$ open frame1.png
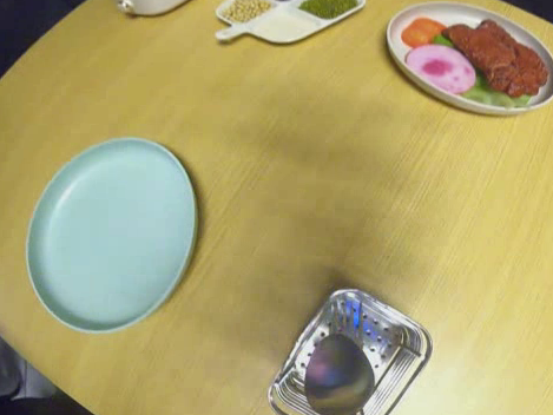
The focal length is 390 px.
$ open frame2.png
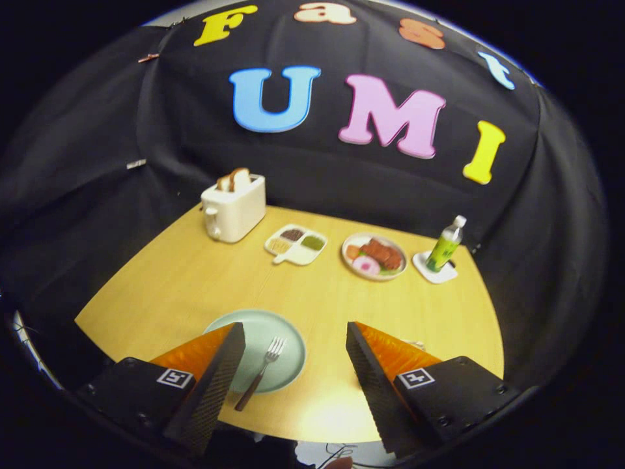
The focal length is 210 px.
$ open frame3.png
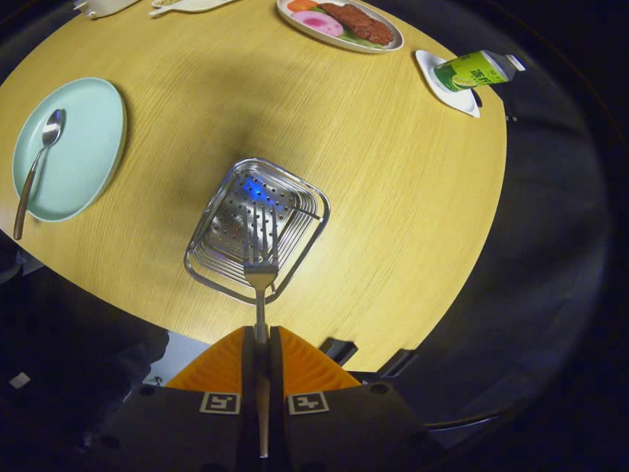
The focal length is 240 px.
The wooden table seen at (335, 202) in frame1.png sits 35 cm from the camera.
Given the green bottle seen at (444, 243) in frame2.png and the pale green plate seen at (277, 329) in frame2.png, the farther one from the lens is the green bottle.
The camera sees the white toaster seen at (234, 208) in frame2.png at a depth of 56 cm.
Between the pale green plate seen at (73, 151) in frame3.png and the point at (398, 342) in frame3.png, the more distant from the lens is the point at (398, 342) in frame3.png.
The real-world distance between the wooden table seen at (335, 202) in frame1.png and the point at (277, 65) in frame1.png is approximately 21 cm.
